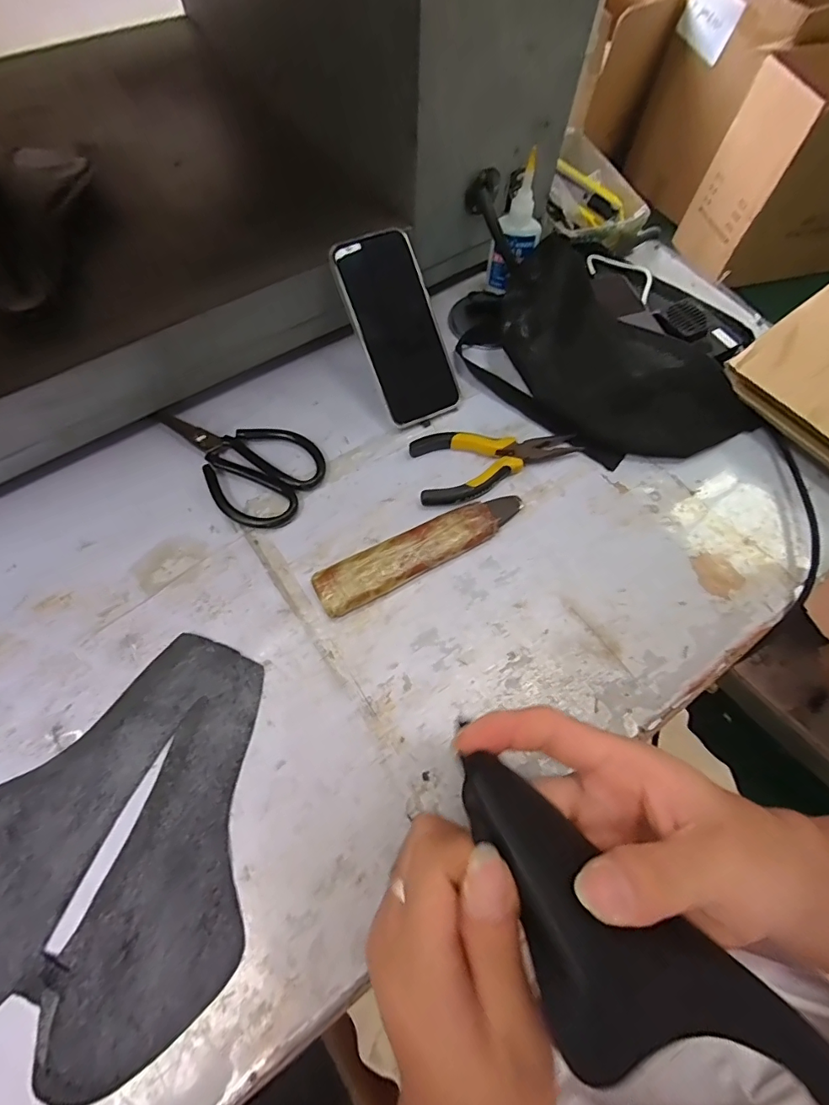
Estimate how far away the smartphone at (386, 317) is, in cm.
43.5
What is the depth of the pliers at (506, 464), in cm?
43.2
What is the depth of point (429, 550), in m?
0.386
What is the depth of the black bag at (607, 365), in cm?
43.3
